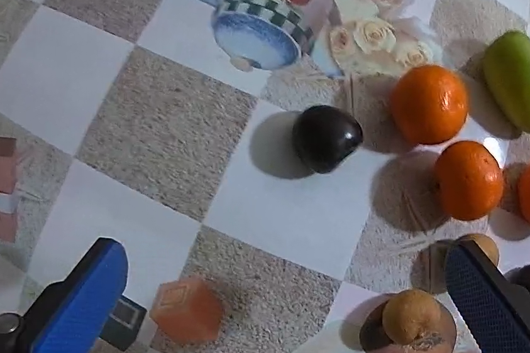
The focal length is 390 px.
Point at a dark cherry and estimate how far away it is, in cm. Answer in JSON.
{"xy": [324, 132], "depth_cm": 15.4}
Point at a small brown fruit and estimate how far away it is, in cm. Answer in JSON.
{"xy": [411, 316], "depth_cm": 13.8}
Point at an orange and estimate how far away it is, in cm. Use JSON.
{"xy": [429, 101], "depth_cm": 15.3}
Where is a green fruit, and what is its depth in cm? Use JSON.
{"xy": [516, 67], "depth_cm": 16.4}
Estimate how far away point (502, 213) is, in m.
0.176
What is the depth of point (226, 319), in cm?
14.9
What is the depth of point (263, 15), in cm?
18.4
